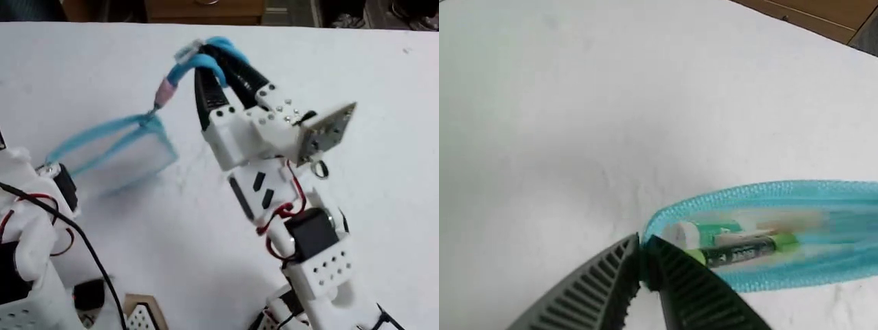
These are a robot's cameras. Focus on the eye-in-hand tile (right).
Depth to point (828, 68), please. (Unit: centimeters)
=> Approximately 45.9 centimeters.
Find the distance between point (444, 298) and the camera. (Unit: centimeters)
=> Approximately 29.0 centimeters.
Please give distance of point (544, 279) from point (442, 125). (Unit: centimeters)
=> Approximately 19.5 centimeters.
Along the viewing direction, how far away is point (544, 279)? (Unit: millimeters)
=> Approximately 306 millimeters.
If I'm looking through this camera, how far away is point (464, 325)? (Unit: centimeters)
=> Approximately 28.3 centimeters.
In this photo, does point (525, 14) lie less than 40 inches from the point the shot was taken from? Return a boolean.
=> True
